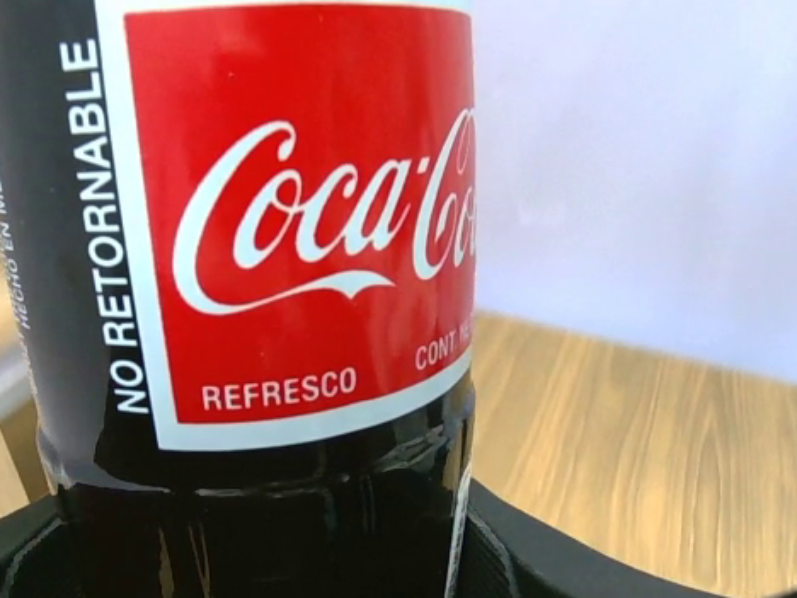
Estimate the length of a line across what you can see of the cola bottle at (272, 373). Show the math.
Actual size ~ 5.4 cm
Edges: (31, 373), (467, 373)
Size in the image = 467 - 31 = 436 px
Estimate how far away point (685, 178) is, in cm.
55.3
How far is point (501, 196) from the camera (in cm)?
63.7
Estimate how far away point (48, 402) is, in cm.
7.9
